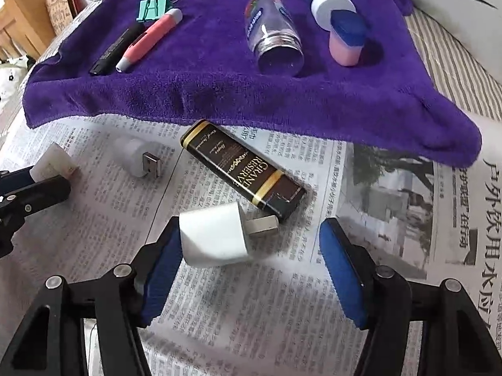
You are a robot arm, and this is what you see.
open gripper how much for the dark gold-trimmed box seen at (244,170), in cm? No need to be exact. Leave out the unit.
2
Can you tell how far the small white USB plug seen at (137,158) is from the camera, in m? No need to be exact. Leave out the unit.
0.13
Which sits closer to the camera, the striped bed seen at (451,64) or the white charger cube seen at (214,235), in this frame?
white charger cube
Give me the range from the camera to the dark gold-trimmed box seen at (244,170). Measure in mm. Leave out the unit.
132
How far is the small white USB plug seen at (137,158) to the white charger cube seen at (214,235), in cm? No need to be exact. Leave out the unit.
7
